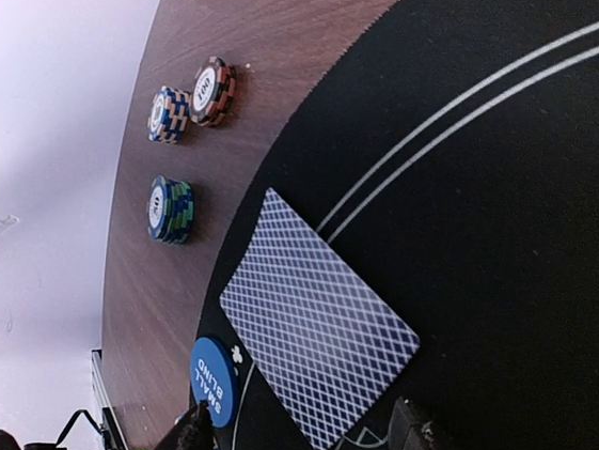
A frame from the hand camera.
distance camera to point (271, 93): 15.9 centimeters.
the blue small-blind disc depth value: 16.9 centimeters.
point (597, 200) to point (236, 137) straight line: 15.8 centimeters.
